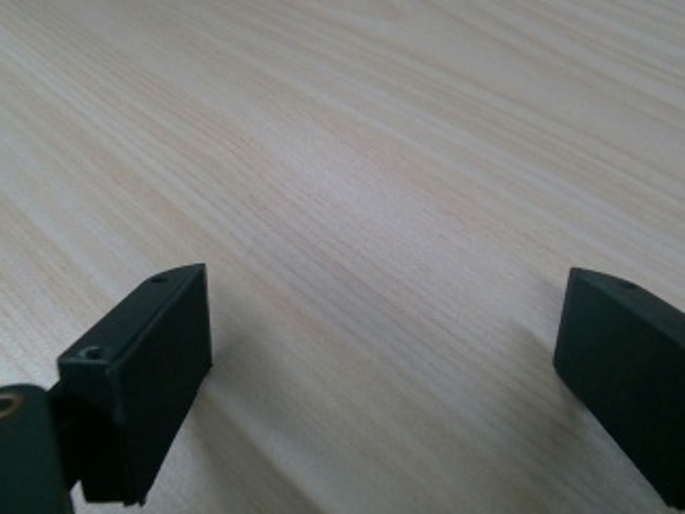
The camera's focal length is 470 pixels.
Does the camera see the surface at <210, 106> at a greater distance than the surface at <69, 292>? yes
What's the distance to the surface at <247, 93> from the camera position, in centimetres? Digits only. 14.5
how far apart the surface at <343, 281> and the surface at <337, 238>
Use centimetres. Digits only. 1.2
